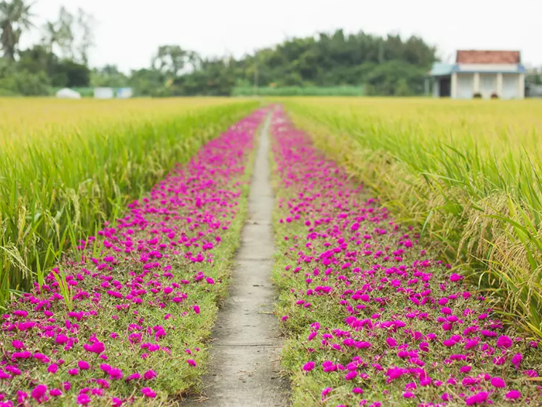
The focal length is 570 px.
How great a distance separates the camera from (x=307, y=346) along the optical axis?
318cm

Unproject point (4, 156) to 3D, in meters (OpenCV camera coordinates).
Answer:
(-2.15, -0.38, 4.56)

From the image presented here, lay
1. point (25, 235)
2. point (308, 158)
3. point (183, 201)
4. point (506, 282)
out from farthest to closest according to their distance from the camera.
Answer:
point (308, 158) → point (183, 201) → point (25, 235) → point (506, 282)

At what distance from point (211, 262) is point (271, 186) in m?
4.48

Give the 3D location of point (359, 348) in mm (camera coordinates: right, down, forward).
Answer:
(473, 778, 3045)

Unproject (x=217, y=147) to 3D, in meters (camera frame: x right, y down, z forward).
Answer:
(-1.26, -1.31, 13.21)

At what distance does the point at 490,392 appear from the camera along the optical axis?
8.26 feet

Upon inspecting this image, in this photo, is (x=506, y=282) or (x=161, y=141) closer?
(x=506, y=282)

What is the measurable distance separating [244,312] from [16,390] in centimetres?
173

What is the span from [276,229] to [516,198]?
2.83 meters

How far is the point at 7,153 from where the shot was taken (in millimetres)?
4480

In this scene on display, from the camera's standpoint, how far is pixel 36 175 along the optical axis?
446 centimetres

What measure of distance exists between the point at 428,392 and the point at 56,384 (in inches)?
66.4

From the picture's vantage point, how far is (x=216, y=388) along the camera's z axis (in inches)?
117

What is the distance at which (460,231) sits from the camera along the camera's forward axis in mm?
4324

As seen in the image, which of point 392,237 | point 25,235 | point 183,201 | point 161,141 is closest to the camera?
point 25,235

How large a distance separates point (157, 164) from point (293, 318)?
481 cm

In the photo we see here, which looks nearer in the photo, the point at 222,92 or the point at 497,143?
the point at 497,143

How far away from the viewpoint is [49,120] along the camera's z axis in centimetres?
832

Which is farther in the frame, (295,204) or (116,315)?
(295,204)

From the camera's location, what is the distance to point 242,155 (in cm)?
1237

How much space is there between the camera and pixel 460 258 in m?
4.10

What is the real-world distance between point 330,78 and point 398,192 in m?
75.2
